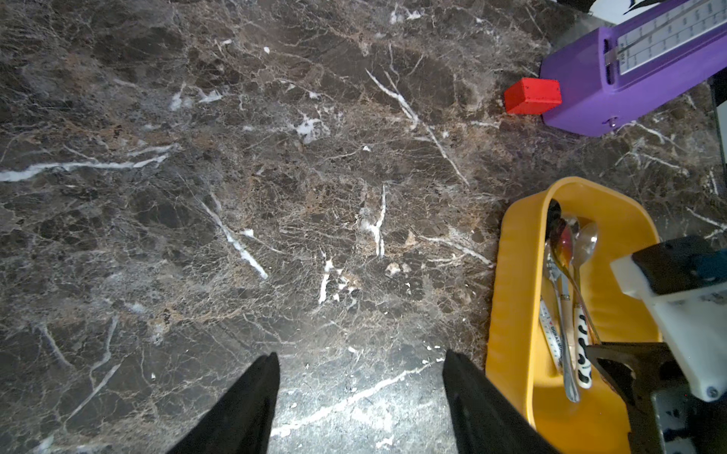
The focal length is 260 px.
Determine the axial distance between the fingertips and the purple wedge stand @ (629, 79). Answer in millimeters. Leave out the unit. 247
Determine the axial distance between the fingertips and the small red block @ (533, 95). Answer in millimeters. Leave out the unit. 274
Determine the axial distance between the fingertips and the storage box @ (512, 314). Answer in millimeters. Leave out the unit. 121
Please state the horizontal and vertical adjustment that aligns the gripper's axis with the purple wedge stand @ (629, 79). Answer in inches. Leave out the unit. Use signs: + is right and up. [+12, +4]
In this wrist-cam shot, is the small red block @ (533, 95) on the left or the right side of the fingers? right
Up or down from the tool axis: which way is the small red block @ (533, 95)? up
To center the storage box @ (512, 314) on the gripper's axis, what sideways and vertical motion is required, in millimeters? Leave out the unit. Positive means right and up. [+151, -101]
